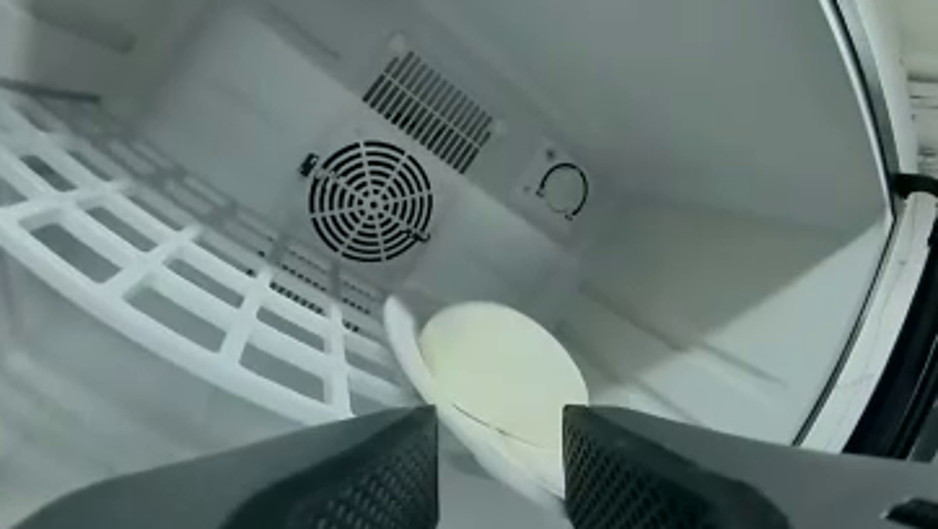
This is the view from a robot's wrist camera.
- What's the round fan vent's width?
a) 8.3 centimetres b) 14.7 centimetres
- a
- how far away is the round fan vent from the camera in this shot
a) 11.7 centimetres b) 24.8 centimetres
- b
